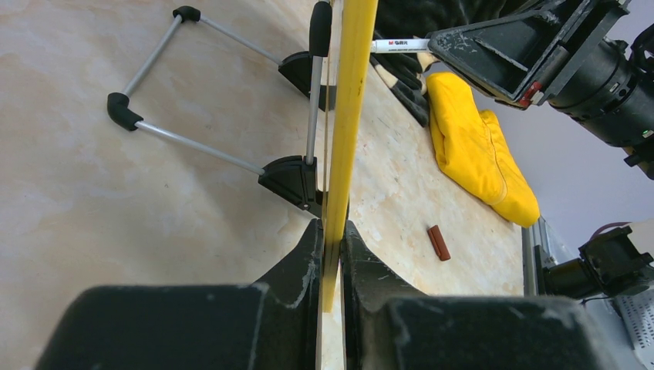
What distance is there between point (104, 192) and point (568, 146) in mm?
891

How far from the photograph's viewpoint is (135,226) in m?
0.175

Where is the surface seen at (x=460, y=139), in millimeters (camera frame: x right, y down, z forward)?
(214, -77, 555)

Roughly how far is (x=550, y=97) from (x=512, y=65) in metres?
0.038

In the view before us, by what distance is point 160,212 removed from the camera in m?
0.187

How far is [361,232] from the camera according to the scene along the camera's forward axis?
304 millimetres

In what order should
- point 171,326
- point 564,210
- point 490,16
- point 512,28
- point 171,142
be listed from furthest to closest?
1. point 564,210
2. point 490,16
3. point 512,28
4. point 171,142
5. point 171,326

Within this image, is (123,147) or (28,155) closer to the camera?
(28,155)

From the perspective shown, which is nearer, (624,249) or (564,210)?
(624,249)

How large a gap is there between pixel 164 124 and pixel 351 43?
0.617 feet

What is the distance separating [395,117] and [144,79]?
366mm

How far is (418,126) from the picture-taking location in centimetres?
56.3

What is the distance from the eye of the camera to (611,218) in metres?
0.778

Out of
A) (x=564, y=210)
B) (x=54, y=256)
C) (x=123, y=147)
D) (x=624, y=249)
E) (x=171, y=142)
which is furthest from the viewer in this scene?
(x=564, y=210)

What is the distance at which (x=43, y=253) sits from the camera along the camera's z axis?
5.63 inches

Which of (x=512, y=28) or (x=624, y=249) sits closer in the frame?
(x=512, y=28)

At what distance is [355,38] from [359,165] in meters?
0.295

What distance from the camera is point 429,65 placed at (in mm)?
620

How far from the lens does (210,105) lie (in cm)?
25.6

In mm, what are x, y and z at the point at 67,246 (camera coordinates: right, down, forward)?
(-121, 28, 150)

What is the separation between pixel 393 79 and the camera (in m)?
0.573

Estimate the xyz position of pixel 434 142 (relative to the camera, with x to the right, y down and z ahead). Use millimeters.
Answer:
(172, -71, 560)

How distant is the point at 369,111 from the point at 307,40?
12.5 cm
